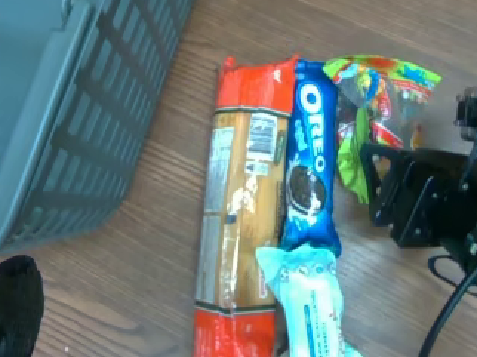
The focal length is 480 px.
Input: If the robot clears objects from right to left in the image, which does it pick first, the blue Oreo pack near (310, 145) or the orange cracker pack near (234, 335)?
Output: the blue Oreo pack
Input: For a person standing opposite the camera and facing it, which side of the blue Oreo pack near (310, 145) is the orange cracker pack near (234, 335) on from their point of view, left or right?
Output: right
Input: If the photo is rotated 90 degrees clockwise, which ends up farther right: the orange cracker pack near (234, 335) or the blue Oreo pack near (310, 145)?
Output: the blue Oreo pack
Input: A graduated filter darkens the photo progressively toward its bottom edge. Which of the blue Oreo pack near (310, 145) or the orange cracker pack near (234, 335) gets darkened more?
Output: the orange cracker pack
